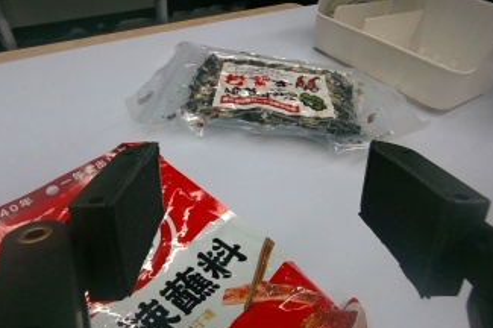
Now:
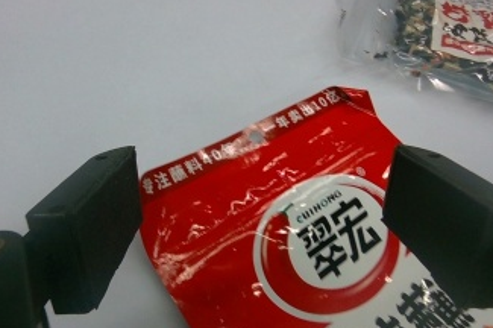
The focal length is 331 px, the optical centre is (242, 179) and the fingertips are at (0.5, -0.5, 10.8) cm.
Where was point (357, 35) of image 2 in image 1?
[156, 107]
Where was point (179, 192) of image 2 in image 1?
out of view
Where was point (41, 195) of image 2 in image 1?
out of view
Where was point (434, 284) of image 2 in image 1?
[195, 269]
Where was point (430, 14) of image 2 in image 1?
[215, 83]
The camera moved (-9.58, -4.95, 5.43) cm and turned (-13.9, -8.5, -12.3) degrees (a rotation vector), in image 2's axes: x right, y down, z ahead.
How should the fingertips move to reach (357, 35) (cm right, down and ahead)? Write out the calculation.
Same point in image 1: (156, 107)
Lens distortion: small
With the camera's turn undone = (156, 107) rotated by (13.9, 8.5, 12.3) degrees = (228, 7)
Shift in x = 228 - 357 = -129 px
Pixels from centre = 228 - 242 = -14 px
Depth = (focal length · move right - pixels from centre · move ahead) / shift = (331 · (-9.58) - (-14) · 5.43) / (-129) = (-3170.98 - (-76.02)) / (-129) = -3094.96 / (-129) = 24.0 cm
Right of the camera = (x - centre x) · depth / focal length = (357 - 242) · 24.0 / 331 = 8.3 cm
Down from the camera = (y - centre y) · depth / focal length = (35 - 179) · 24.0 / 331 = -10.4 cm
From the fingertips = (right, down, depth) - fingertips = (8.3, -10.4, 24.0) - (0.5, -0.5, 10.8) = (7.8, -9.9, 13.2) cm
Between the fingers? no
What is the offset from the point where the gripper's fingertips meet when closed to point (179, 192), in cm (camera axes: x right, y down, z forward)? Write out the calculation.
Same point in image 1: out of view, so can't triangulate
Depth ≈ 15.5 cm
Right of the camera = (x - centre x) · depth / focal length = (179 - 242) · 15.5 / 331 = -3.0 cm
Down from the camera = (y - centre y) · depth / focal length = (192 - 179) · 15.5 / 331 = 0.6 cm
From the fingertips = (right, down, depth) - fingertips = (-3.0, 0.6, 15.5) - (0.5, -0.5, 10.8) = (-3.5, 1.1, 4.7) cm
Between the fingers? no
